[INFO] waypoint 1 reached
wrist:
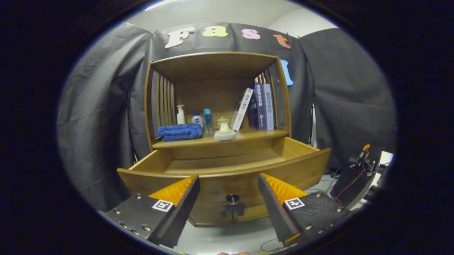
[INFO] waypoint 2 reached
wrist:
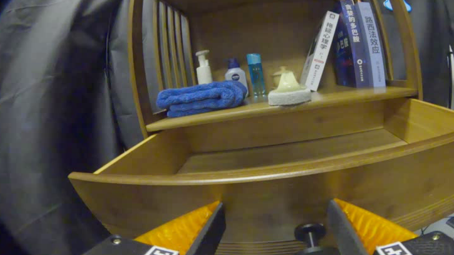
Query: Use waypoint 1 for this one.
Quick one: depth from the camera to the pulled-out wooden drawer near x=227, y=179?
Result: Approx. 17.2 centimetres.
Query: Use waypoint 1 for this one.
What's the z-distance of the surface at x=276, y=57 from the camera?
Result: Approx. 38.6 centimetres.
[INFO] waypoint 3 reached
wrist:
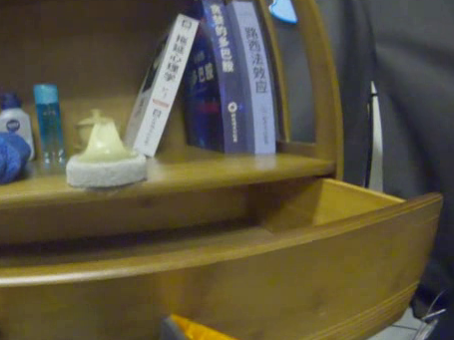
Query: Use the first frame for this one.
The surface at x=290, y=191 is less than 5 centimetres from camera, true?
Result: No.
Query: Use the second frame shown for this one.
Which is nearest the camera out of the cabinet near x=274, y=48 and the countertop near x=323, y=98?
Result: The countertop.
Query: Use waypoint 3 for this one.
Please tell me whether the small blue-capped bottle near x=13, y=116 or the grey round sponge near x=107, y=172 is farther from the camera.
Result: The small blue-capped bottle.
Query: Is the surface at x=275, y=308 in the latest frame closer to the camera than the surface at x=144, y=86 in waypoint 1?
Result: Yes.
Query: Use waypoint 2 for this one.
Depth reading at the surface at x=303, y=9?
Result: Approx. 55.5 centimetres.
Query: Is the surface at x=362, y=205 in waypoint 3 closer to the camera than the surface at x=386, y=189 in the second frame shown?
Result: No.
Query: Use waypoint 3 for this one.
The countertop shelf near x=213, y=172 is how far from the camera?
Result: Approx. 32.3 centimetres.
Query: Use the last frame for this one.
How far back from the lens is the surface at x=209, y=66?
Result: Approx. 46.6 centimetres.
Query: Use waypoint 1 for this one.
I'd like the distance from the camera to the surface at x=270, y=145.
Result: Approx. 54.0 centimetres.
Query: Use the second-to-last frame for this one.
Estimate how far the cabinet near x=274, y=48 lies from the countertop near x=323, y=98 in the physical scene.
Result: Approx. 37.8 centimetres.
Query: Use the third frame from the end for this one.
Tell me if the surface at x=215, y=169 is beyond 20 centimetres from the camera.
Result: Yes.
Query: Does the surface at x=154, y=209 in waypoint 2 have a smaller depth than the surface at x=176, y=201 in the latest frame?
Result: Yes.
